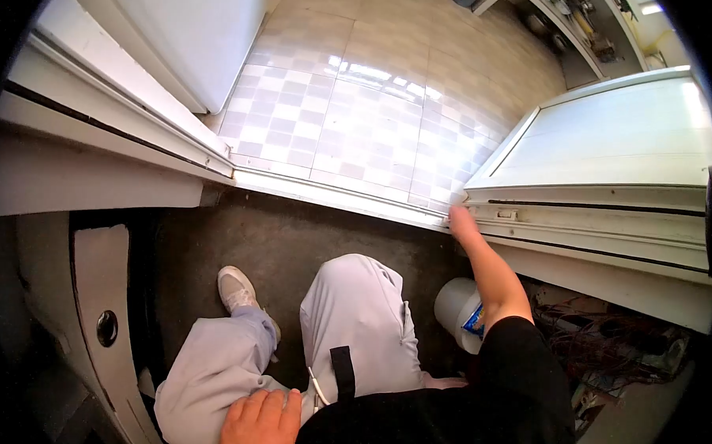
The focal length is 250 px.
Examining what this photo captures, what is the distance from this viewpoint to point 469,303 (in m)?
0.597

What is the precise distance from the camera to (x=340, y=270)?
0.405 metres

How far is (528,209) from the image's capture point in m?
0.495

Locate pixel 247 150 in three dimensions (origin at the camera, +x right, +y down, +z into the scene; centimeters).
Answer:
(-30.4, -20.0, 61.5)

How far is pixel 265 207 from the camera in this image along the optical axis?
0.627m

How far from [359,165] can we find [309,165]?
0.472 feet

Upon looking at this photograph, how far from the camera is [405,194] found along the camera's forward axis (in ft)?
2.371

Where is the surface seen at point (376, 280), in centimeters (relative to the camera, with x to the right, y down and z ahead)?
(3.5, 9.8, 40.3)

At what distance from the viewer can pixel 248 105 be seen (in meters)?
0.605

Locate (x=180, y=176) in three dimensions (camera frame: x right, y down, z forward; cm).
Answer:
(-32.0, -8.3, 35.8)

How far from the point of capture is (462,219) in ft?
1.989

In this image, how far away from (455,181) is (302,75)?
59.3 centimetres

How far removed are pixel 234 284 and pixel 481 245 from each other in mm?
615

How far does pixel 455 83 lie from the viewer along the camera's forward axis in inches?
29.75

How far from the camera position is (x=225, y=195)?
60.0cm

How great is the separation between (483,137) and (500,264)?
585mm

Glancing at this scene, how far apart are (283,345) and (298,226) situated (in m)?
0.403
